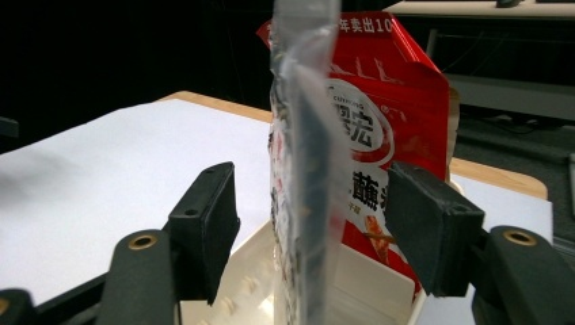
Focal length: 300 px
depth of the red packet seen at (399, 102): 15 centimetres
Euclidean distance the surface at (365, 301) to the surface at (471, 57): 190 centimetres
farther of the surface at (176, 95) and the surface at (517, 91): the surface at (517, 91)
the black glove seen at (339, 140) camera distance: not in this picture
